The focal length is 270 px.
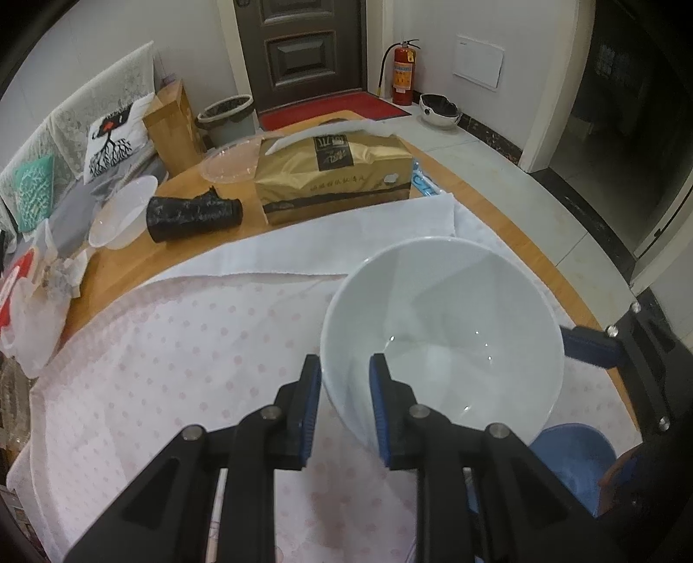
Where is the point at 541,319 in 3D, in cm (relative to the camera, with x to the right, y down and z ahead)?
(10.4, 1.4, 11.3)

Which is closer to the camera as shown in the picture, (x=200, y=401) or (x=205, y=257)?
(x=200, y=401)

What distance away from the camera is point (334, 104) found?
1473 mm

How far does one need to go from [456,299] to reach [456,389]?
55 mm

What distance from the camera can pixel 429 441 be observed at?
64 mm

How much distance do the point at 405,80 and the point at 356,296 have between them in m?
1.85

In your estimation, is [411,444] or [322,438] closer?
[411,444]

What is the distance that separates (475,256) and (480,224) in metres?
0.15

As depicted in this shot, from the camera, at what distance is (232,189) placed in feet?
1.03

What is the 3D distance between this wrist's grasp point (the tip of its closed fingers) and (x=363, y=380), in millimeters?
16

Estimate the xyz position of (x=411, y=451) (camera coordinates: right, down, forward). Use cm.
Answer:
(1.9, 4.6, 6.6)

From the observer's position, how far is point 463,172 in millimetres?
1061

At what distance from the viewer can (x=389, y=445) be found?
0.07m

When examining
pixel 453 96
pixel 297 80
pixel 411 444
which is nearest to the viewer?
pixel 411 444

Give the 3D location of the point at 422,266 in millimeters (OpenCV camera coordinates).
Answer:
(43, -15, 143)

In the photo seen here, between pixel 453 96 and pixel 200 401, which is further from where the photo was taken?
pixel 453 96

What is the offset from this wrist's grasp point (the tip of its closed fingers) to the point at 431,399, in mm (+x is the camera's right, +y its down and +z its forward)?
(52, 29, 14)

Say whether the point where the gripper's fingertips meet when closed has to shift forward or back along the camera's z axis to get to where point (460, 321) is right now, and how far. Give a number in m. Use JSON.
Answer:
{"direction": "forward", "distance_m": 0.021}

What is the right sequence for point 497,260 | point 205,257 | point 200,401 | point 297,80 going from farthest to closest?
1. point 297,80
2. point 205,257
3. point 200,401
4. point 497,260

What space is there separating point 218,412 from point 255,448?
149 millimetres

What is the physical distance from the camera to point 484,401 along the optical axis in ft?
0.43

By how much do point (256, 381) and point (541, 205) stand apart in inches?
53.27

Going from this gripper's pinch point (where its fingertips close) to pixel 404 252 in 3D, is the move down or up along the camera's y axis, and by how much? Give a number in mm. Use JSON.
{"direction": "up", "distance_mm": 57}

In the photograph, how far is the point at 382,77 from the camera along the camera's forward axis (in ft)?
4.51

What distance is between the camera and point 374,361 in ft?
0.37

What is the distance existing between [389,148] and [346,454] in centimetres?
26.9

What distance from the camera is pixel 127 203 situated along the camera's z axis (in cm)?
30.5
